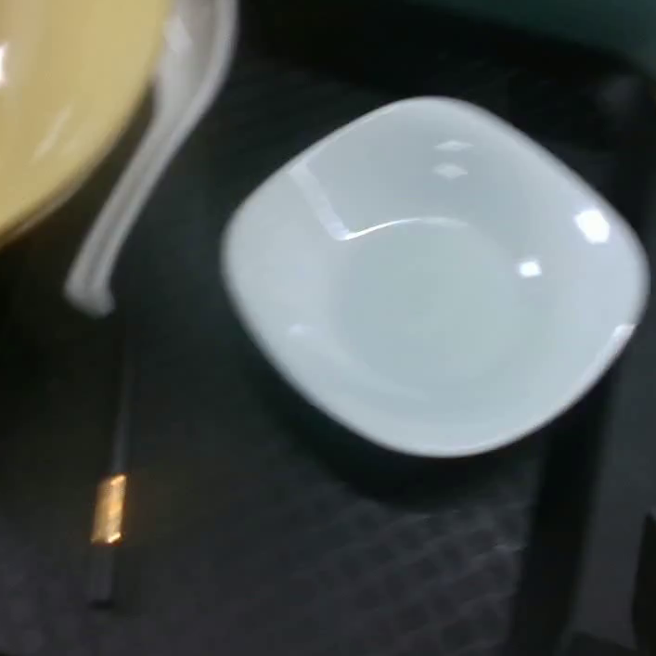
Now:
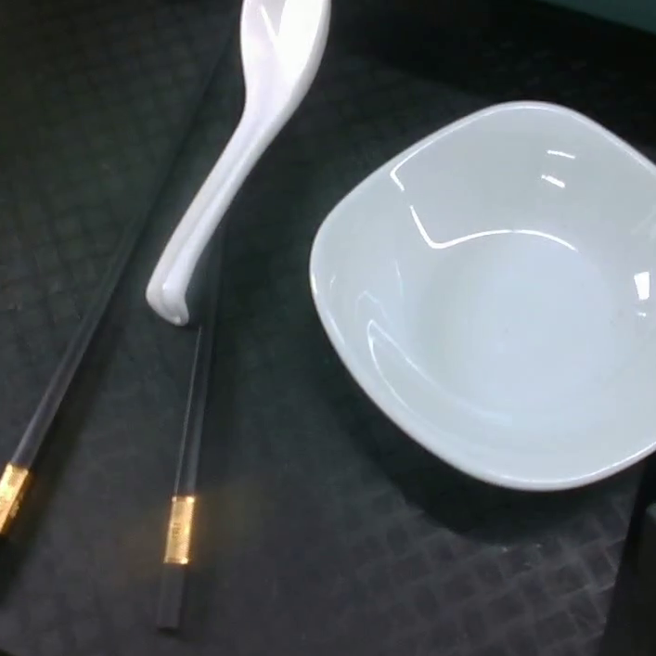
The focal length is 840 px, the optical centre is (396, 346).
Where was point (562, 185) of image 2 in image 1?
[466, 174]
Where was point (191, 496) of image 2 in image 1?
[121, 475]
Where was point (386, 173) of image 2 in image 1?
[293, 169]
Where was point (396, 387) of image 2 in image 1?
[314, 366]
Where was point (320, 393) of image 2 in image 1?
[243, 376]
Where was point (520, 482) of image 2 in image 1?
[429, 447]
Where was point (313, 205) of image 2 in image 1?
[232, 199]
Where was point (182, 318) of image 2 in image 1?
[105, 311]
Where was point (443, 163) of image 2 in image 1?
[353, 156]
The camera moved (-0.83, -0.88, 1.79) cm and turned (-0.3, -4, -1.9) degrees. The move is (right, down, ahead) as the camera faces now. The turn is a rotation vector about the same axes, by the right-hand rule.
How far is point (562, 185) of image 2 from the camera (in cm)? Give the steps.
Match in image 1: (466, 174)
Lens distortion: small
Corrected for the turn = (466, 174) rotated by (0.3, 4, 1.9) degrees = (531, 171)
Parallax in x = 531 - 562 = -31 px
Pixels from centre = 531 - 396 = 135 px
Depth = (focal length · move right - pixels from centre · move ahead) / parallax = (840 · (-0.83) - 135 · 1.79) / (-31) = (-697.2 - 241.65) / (-31) = -938.85 / (-31) = 30.3 cm
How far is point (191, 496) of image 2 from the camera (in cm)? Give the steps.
Match in image 1: (121, 475)
Lens distortion: small
Corrected for the turn = (121, 475) rotated by (0.3, 4, 1.9) degrees = (181, 460)
Parallax in y = 460 - 496 = -36 px
Pixels from centre = 460 - 346 = 114 px
Depth = (focal length · move down - pixels from centre · move ahead) / parallax = (840 · (-0.88) - 114 · 1.79) / (-36) = (-739.2 - 204.06) / (-36) = -943.26 / (-36) = 26.2 cm
